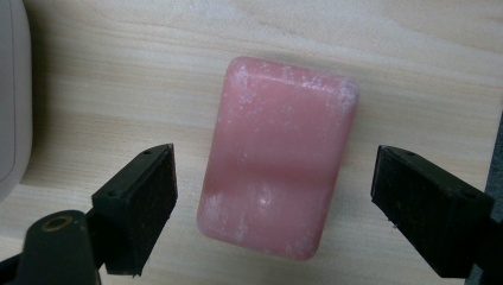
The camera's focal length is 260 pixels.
object width the pink soap bar at (288, 103): 40 mm
the pink soap bar at (288, 103) tip-to-tip length: 60 mm
